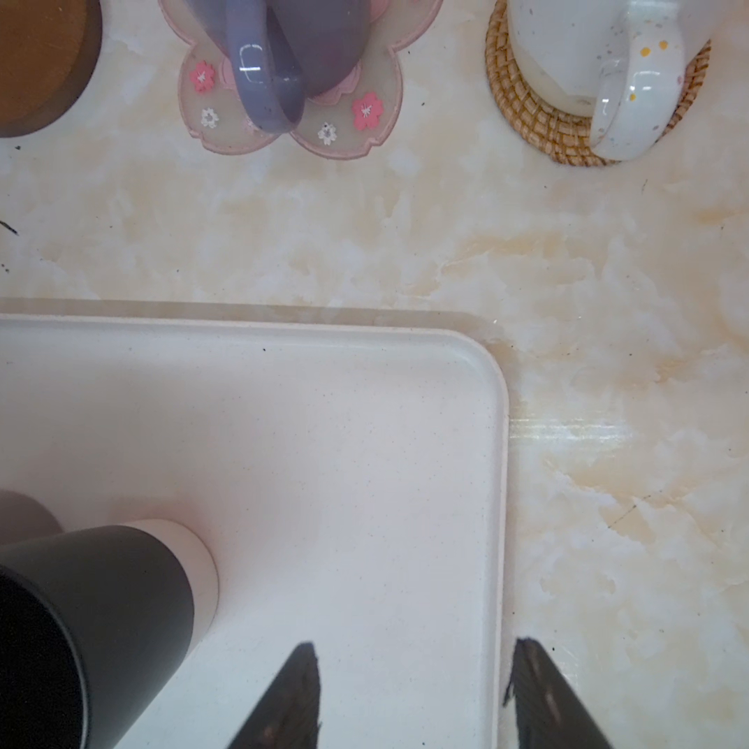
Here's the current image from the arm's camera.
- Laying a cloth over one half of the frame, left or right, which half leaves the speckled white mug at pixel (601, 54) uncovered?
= left
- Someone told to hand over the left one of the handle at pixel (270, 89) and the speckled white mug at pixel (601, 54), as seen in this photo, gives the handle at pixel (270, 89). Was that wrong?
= no
